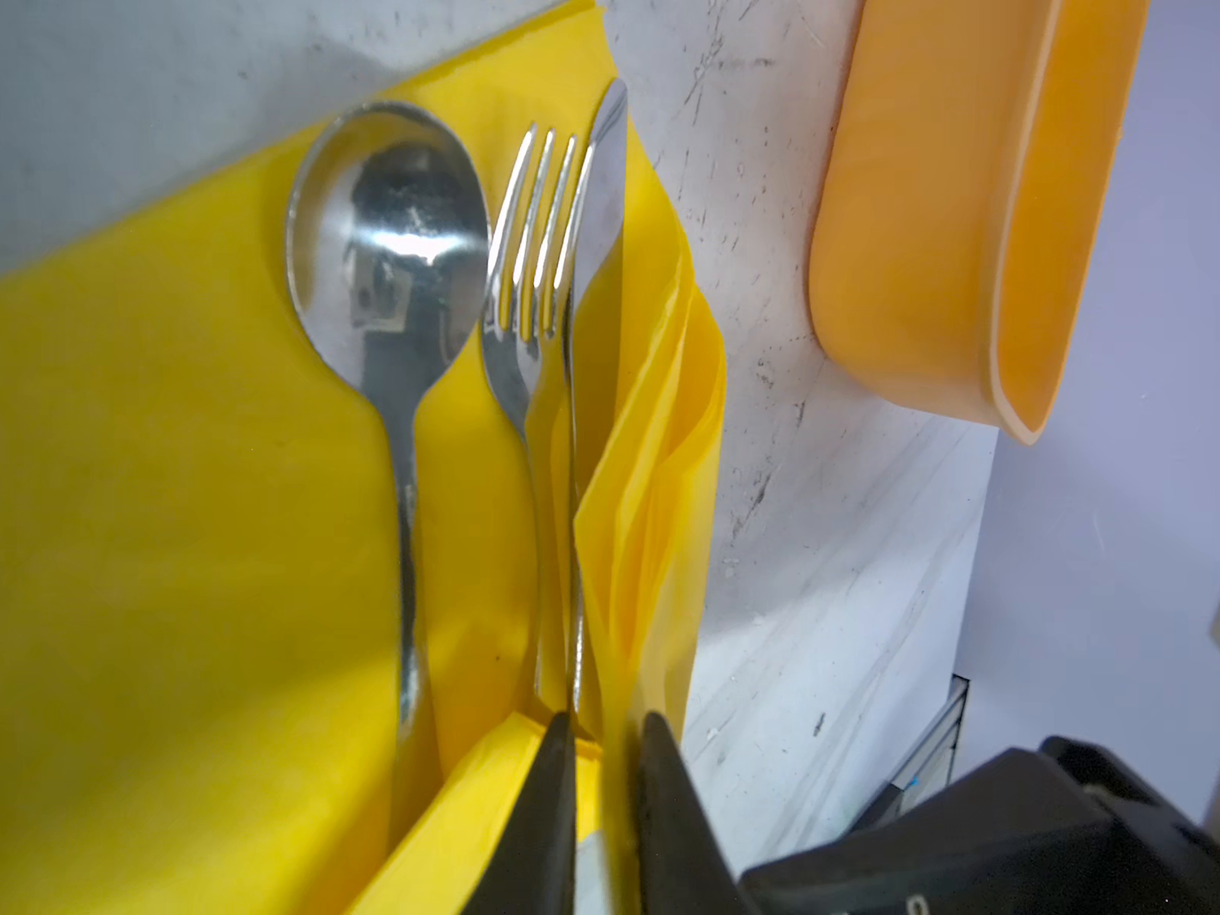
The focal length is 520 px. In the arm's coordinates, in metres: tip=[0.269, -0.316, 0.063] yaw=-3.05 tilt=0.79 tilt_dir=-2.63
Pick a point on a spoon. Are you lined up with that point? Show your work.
Spoon: pixel (385, 214)
Going straight down, the gripper lands at: (489, 652)
Gap right in the image ≈ -0.023 m
Gap up in the image ≈ 0.087 m
Image right, in the arm's axes = (cos(yaw), sin(yaw)) = (cos(-3.05), sin(-3.05)) = (-0.996, -0.091)
Image up, in the arm's axes = (-sin(yaw), cos(yaw)) = (0.091, -0.996)
Move = gap right × image right + gap up × image up = -0.023 × (-0.996, -0.091) + 0.087 × (0.091, -0.996) = (0.031, -0.085) m
New position = tip + move = (0.269, -0.316) + (0.031, -0.085) = (0.300, -0.401) m
Length of the move = √(0.031² + (-0.085)²) = 0.090 m
Lined up (within 0.02 m)? 0.090 ≥ 0.02, so no
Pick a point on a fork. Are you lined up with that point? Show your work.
Fork: pixel (522, 329)
Going straight down, the gripper lands at: (489, 652)
Gap right in the image ≈ 0.011 m
Gap up in the image ≈ 0.071 m
Image right, in the arm's axes = (cos(yaw), sin(yaw)) = (cos(-3.05), sin(-3.05)) = (-0.996, -0.091)
Image up, in the arm's axes = (-sin(yaw), cos(yaw)) = (0.091, -0.996)
Move = gap right × image right + gap up × image up = 0.011 × (-0.996, -0.091) + 0.071 × (0.091, -0.996) = (-0.004, -0.072) m
New position = tip + move = (0.269, -0.316) + (-0.004, -0.072) = (0.265, -0.388) m
Length of the move = √((-0.004)² + (-0.072)²) = 0.072 m
Lined up (within 0.02 m)? 0.072 ≥ 0.02, so no
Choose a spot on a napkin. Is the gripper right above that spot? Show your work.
Napkin: pixel (146, 531)
Going straight down, the gripper lands at: (489, 652)
Gap right in the image ≈ -0.056 m
Gap up in the image ≈ 0.041 m
Image right, in the arm's axes = (cos(yaw), sin(yaw)) = (cos(-3.05), sin(-3.05)) = (-0.996, -0.091)
Image up, in the arm's axes = (-sin(yaw), cos(yaw)) = (0.091, -0.996)
Move = gap right × image right + gap up × image up = -0.056 × (-0.996, -0.091) + 0.041 × (0.091, -0.996) = (0.060, -0.036) m
New position = tip + move = (0.269, -0.316) + (0.060, -0.036) = (0.329, -0.352) m
Length of the move = √(0.060² + (-0.036)²) = 0.070 m
Lined up (within 0.02 m)? 0.070 ≥ 0.02, so no
